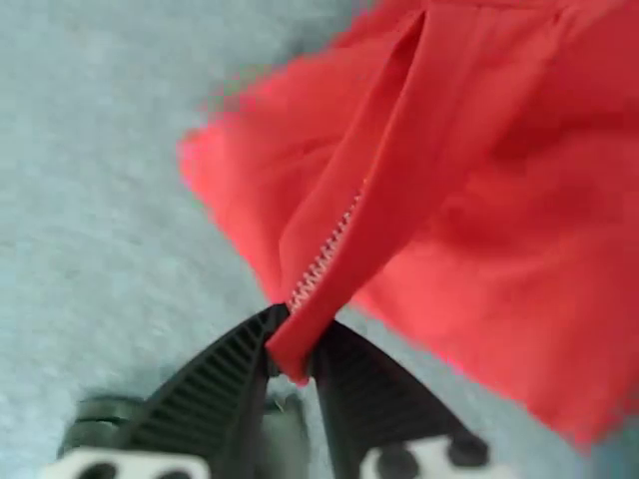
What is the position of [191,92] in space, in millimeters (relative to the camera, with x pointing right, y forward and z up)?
(-73, 262, 86)

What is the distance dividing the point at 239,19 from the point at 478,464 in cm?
24.5

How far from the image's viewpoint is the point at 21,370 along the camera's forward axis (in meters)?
0.33

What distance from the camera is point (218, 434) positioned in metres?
0.09

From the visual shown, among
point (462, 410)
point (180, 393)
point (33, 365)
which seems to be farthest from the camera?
point (33, 365)

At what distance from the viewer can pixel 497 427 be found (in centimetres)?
23.5

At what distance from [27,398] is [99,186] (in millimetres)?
174

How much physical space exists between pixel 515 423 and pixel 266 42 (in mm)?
240

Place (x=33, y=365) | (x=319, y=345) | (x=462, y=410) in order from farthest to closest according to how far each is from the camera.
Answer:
(x=33, y=365)
(x=462, y=410)
(x=319, y=345)

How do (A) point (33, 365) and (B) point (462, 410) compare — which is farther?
(A) point (33, 365)

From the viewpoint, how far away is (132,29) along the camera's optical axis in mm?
268

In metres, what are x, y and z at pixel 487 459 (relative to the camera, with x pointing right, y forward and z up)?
(0.028, 0.075, -0.036)

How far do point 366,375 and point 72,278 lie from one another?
269mm

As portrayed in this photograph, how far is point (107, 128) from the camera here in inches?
11.06

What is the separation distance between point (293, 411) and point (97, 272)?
157mm

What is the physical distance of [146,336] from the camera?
29.2cm

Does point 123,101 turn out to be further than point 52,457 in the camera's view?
No

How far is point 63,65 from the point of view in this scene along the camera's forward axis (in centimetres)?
28.5

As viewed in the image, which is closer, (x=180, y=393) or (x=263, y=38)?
(x=180, y=393)

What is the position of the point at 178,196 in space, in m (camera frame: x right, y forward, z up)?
(-0.084, 0.272, 0.027)

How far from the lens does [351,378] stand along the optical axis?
0.10m

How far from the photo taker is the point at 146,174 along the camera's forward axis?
10.89 inches

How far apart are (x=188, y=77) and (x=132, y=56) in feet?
0.13
